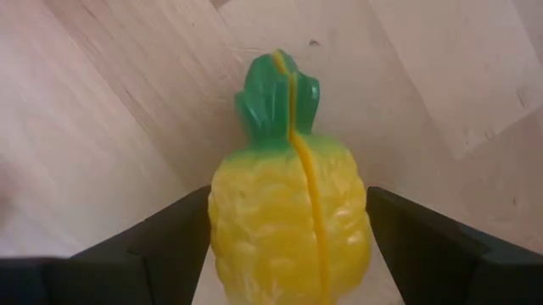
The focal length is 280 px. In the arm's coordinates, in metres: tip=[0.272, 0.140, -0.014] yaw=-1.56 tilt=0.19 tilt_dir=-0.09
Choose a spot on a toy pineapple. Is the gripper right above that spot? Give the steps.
Toy pineapple: at (291, 233)
Where the gripper would land: (296, 195)
Error right in the picture ≈ -0.006 m
Error up in the picture ≈ 0.002 m
Picture right, in the arm's axes = (cos(yaw), sin(yaw)) = (cos(-1.56), sin(-1.56)) = (0.011, -1.000)
Picture up, in the arm's axes = (-sin(yaw), cos(yaw)) = (1.000, 0.011)
Move = error right × picture right + error up × picture up = -0.006 × (0.011, -1.000) + 0.002 × (1.000, 0.011) = (0.002, 0.006) m
Goal = tip + move = (0.272, 0.140) + (0.002, 0.006) = (0.274, 0.146) m
Distance to move = √(0.002² + 0.006²) = 0.006 m
Lined up (within 0.02 m)? 0.006 < 0.02, so yes
